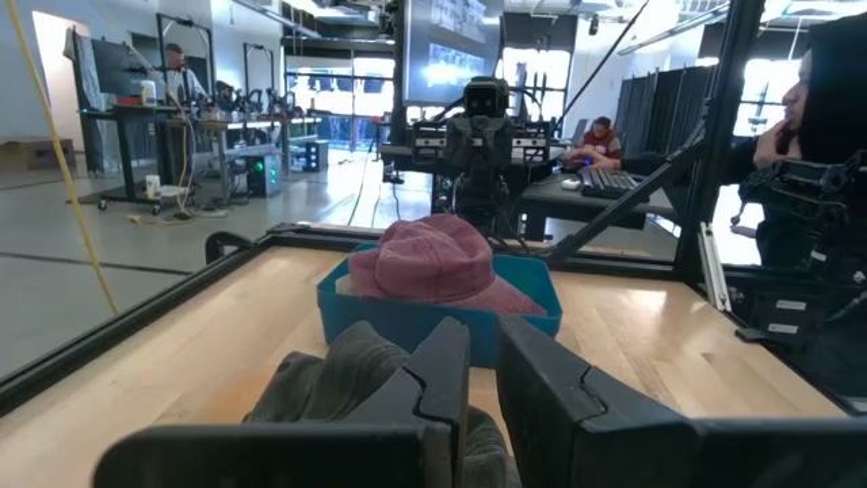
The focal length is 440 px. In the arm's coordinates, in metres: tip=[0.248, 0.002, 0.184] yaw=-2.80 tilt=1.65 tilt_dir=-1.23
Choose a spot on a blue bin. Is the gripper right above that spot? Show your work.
Blue bin: pixel (404, 320)
Going straight down, the gripper lands: below the image
Offset right in the image ≈ -0.033 m
Offset up in the image ≈ 0.304 m
Image right, in the arm's axes = (cos(yaw), sin(yaw)) = (cos(-2.80), sin(-2.80)) = (-0.942, -0.335)
Image up, in the arm's axes = (-sin(yaw), cos(yaw)) = (0.335, -0.942)
Move = offset right * image right + offset up * image up = -0.033 * (-0.942, -0.335) + 0.304 * (0.335, -0.942) = (0.133, -0.275) m
Goal = tip + move = (0.248, 0.002) + (0.133, -0.275) = (0.381, -0.273) m
Length of the move = sqrt(0.133^2 + (-0.275)^2) = 0.305 m
Lined up (within 0.02 m)? 0.305 >= 0.02, so no
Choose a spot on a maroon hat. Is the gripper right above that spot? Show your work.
Maroon hat: pixel (428, 265)
Going straight down, the gripper lands: below the image
Offset right in the image ≈ -0.013 m
Offset up in the image ≈ 0.308 m
Image right, in the arm's axes = (cos(yaw), sin(yaw)) = (cos(-2.80), sin(-2.80)) = (-0.942, -0.335)
Image up, in the arm's axes = (-sin(yaw), cos(yaw)) = (0.335, -0.942)
Move = offset right * image right + offset up * image up = -0.013 * (-0.942, -0.335) + 0.308 * (0.335, -0.942) = (0.115, -0.286) m
Goal = tip + move = (0.248, 0.002) + (0.115, -0.286) = (0.363, -0.284) m
Length of the move = sqrt(0.115^2 + (-0.286)^2) = 0.308 m
Lined up (within 0.02 m)? 0.308 >= 0.02, so no
